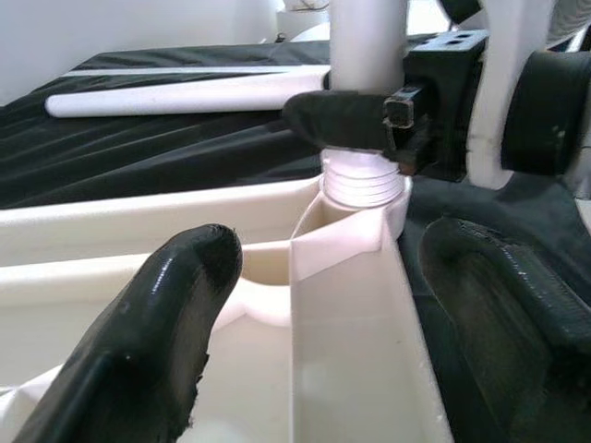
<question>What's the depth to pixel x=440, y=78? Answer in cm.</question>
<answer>12.9 centimeters</answer>
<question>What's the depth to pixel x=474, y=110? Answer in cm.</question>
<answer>12.5 centimeters</answer>
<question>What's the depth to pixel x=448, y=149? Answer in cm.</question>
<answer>13.6 centimeters</answer>
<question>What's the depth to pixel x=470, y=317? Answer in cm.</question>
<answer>7.7 centimeters</answer>
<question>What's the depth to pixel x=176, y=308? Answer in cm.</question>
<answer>6.4 centimeters</answer>
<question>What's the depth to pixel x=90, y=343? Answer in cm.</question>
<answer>5.7 centimeters</answer>
